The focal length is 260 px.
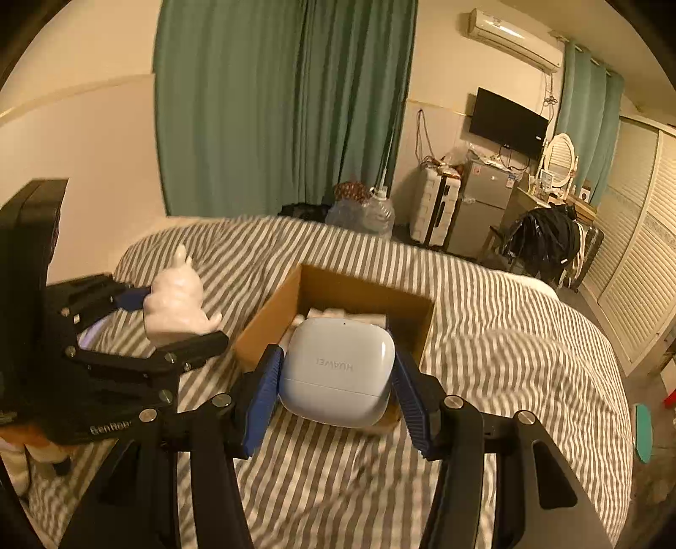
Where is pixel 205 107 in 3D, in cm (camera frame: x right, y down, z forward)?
(-59.6, -80.4, 87.5)

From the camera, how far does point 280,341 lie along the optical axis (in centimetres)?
41.1

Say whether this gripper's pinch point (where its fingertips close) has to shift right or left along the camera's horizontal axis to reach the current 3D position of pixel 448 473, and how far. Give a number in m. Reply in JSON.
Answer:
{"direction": "right", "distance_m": 0.026}

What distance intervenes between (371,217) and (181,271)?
166.4 centimetres

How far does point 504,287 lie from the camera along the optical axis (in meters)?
0.554

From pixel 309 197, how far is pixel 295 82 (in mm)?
1162

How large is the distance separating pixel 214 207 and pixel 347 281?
44.35 inches

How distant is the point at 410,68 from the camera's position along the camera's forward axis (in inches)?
61.16

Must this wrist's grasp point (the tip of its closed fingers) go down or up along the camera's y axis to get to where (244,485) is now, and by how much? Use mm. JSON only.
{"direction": "down", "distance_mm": 222}

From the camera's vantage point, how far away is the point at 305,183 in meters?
2.386

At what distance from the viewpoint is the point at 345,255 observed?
0.578 m

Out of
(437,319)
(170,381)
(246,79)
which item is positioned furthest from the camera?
(246,79)

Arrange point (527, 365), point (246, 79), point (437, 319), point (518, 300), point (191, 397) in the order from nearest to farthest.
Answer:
1. point (191, 397)
2. point (527, 365)
3. point (437, 319)
4. point (518, 300)
5. point (246, 79)

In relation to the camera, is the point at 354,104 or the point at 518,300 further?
the point at 354,104

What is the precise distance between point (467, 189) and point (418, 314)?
1.724 metres

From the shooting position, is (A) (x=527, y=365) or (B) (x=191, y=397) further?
(A) (x=527, y=365)

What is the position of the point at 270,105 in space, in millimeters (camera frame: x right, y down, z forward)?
(-462, -1249, 1477)

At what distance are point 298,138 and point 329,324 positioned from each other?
2382 millimetres

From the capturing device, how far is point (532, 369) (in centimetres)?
33.2

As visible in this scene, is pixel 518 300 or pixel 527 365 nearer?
pixel 527 365

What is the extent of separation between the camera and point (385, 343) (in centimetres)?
10.5

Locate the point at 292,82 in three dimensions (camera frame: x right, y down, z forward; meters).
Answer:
(-0.385, -1.746, 1.748)

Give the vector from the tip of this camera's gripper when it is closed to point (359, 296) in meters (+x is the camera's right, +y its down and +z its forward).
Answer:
(0.035, -0.016, 0.280)

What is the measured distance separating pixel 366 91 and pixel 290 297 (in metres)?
2.245

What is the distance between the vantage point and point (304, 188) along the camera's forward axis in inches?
94.54

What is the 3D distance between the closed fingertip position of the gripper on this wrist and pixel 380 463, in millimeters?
228

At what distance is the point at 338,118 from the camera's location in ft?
6.578
